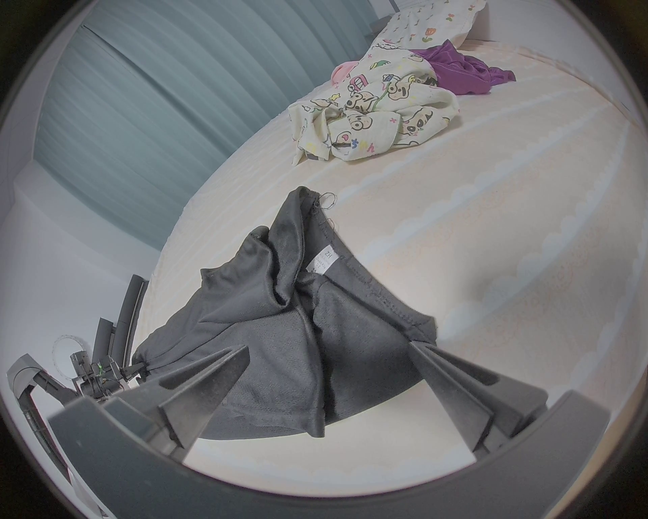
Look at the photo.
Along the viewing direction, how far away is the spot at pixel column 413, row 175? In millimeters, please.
150 millimeters
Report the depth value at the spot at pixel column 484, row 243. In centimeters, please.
9.4 centimeters
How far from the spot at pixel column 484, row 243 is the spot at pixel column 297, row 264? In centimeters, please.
14.9 centimeters
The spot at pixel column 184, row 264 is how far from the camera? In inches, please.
16.7 inches
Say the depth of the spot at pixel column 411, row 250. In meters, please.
0.123 meters
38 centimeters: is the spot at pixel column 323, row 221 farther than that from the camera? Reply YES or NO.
NO
